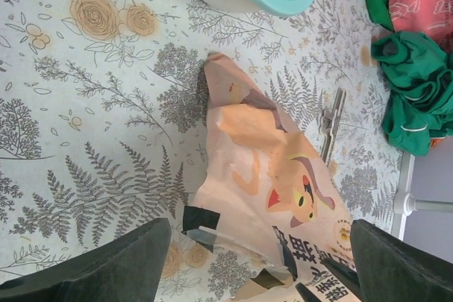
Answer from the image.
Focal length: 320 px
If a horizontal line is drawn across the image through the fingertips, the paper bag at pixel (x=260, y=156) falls above it.
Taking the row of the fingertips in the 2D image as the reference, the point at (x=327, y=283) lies below it.
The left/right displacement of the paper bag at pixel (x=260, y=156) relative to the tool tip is 0.1 inches to the left.
